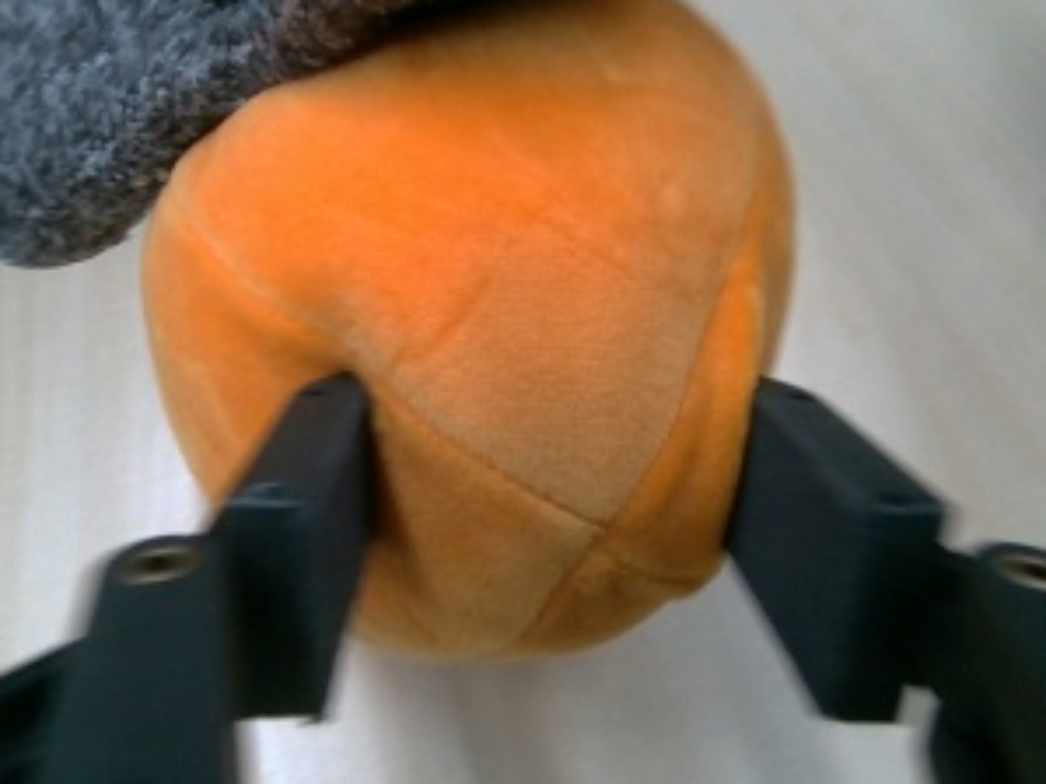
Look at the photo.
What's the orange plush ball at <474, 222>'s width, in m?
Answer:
0.083 m.
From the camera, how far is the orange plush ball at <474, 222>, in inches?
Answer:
3.3 in.
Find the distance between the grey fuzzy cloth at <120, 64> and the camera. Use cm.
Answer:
12.7 cm.
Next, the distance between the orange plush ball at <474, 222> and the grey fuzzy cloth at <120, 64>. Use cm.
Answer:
8.1 cm.
